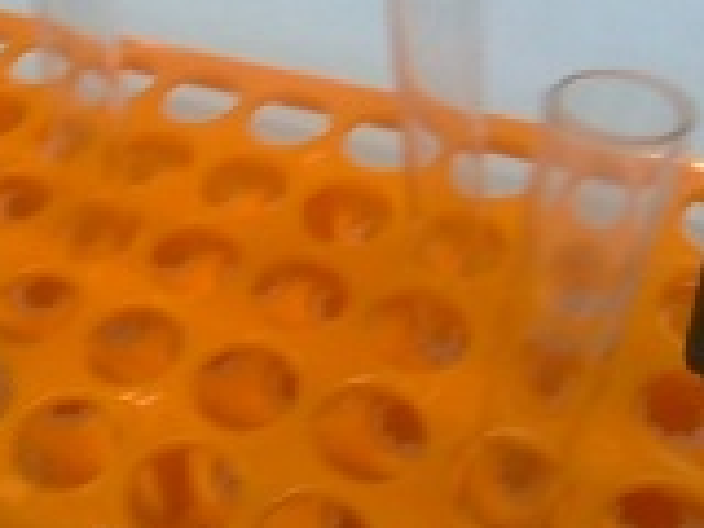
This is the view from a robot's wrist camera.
Is the spot at pixel (191, 178) nearer to the camera than the spot at pixel (279, 420), or the other way round? Answer: Looks like the spot at pixel (279, 420).
I want to know how far the spot at pixel (327, 380) is from the camera. Give it in centimeters. Answer: That's 16.5 cm.
closer to camera: the spot at pixel (662, 314) or the spot at pixel (134, 129)? Answer: the spot at pixel (662, 314)
For this image, determine the depth of the spot at pixel (561, 24). Give it in centimeters. Answer: Close to 31.4 cm.
Camera-to-spot at pixel (437, 305) range, in centimeters? Answer: I'd say 17.7 cm.
